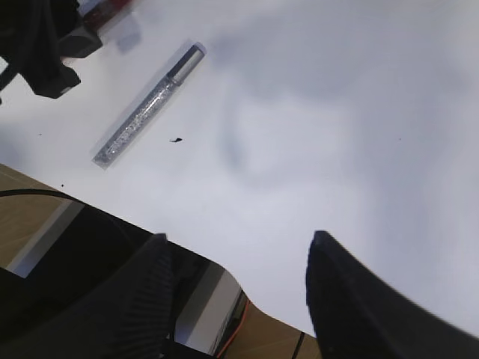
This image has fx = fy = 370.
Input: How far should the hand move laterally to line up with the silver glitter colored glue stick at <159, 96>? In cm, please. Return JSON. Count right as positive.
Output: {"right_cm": -5.9}
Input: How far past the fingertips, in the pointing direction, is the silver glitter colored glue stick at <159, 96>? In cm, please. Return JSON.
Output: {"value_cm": 19.2}
